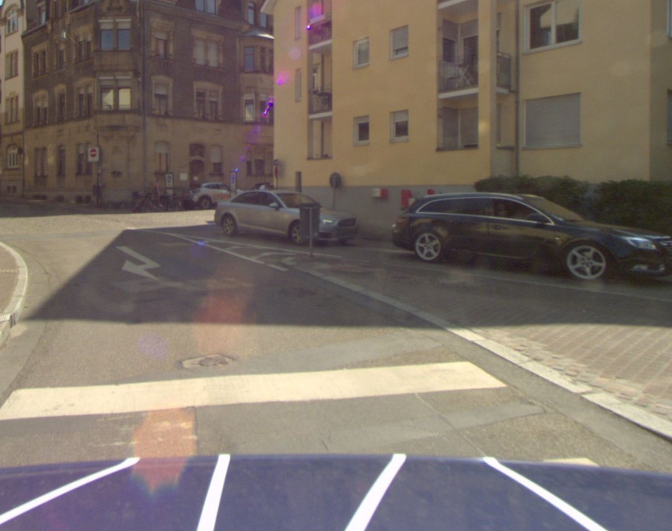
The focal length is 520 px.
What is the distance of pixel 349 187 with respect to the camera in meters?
19.3

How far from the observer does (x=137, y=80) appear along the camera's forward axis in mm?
26155

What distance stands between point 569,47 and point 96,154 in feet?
76.7

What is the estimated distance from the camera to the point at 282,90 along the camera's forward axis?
23.1 metres

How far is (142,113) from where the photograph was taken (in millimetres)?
26808

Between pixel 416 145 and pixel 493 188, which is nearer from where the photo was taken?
pixel 493 188

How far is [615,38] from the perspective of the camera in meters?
14.5

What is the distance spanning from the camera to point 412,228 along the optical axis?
11330 mm

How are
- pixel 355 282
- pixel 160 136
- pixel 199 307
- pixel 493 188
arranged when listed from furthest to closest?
pixel 160 136 → pixel 493 188 → pixel 355 282 → pixel 199 307

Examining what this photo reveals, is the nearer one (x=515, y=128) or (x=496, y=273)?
(x=496, y=273)

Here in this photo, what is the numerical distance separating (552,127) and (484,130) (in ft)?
6.01

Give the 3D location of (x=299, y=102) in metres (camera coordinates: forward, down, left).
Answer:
(22.42, -7.18, 1.72)

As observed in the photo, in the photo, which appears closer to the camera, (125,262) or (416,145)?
(125,262)

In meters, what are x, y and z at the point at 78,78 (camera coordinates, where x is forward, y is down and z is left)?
(28.12, -11.31, 15.77)

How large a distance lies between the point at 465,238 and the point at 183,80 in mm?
24491

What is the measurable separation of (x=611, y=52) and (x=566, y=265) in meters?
8.11

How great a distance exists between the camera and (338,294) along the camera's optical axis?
318 inches

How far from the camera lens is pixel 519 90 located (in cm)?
1610

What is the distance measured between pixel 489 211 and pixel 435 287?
278cm

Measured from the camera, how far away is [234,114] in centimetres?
3262

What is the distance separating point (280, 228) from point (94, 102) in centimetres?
2061

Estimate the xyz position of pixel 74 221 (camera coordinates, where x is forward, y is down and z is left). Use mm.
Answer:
(19441, -1698, 10727)

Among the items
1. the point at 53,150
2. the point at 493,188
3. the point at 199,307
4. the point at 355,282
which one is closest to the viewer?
the point at 199,307
